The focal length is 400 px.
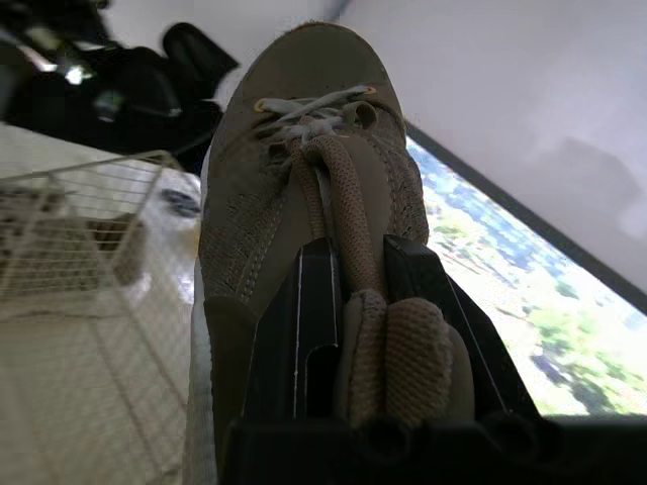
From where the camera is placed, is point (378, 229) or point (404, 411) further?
point (378, 229)

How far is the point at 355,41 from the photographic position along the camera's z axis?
0.17m

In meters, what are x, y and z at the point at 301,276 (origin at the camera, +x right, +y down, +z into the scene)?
(-0.004, 0.006, 0.074)

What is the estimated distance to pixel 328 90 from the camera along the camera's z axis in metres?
0.15

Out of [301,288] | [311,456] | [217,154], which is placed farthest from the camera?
[217,154]

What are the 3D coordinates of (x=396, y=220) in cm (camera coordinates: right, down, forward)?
(2.0, -0.6, 10.6)

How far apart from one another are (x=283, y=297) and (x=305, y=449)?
2.8cm

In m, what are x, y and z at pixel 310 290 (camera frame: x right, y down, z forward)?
(-0.002, 0.009, 0.071)

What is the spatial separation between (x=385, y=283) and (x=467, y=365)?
2.5 cm

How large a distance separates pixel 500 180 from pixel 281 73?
2.568 feet

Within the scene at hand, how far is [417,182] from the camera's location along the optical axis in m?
0.12

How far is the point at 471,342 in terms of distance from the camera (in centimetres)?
6.4

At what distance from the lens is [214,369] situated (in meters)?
0.10

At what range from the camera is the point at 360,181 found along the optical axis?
97mm

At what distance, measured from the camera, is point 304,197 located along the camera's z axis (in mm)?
104

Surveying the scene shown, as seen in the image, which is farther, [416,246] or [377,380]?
[416,246]

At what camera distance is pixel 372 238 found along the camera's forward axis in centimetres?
8.9

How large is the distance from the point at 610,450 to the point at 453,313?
0.03m

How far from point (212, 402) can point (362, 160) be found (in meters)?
0.07

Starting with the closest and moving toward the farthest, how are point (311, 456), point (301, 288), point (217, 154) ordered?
point (311, 456), point (301, 288), point (217, 154)

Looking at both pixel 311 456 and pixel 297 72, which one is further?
pixel 297 72

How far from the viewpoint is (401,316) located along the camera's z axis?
6.4 centimetres

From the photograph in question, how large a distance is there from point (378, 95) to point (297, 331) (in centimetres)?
11.3
